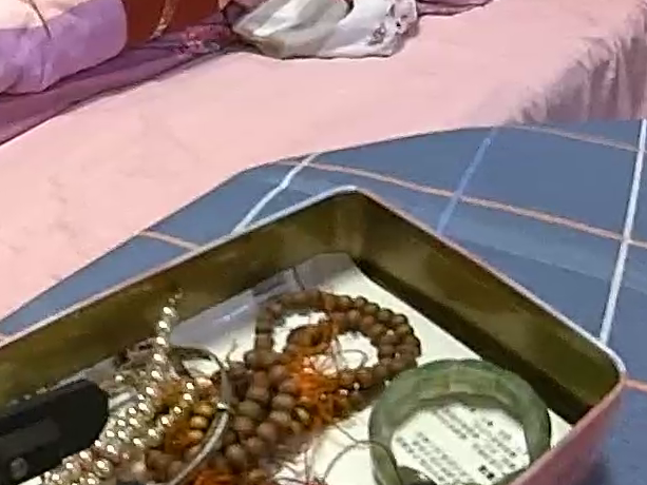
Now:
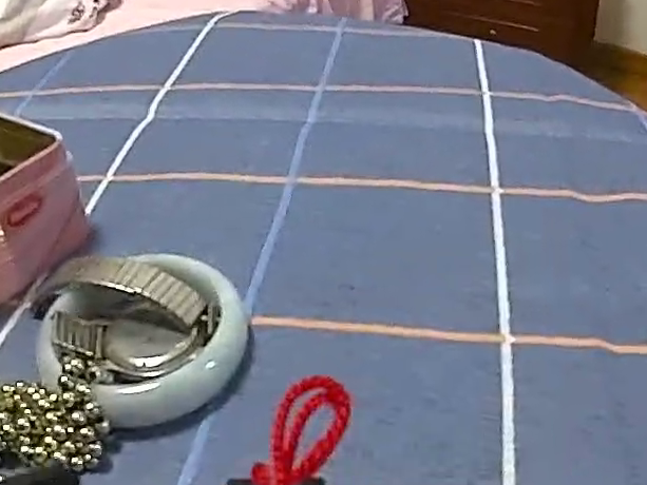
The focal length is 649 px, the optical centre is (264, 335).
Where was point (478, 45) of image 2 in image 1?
out of view
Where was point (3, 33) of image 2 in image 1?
[296, 42]
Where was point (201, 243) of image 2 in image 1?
out of view
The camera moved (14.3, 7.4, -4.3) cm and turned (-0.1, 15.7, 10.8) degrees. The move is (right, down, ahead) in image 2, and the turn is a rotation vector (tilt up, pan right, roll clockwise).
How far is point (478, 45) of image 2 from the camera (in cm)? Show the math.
Match in image 1: out of view, so can't triangulate
Depth ≈ 37.2 cm
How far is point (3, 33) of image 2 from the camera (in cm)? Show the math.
Match in image 1: (296, 42)
Lens distortion: too large to triangulate
Depth ≈ 89.6 cm
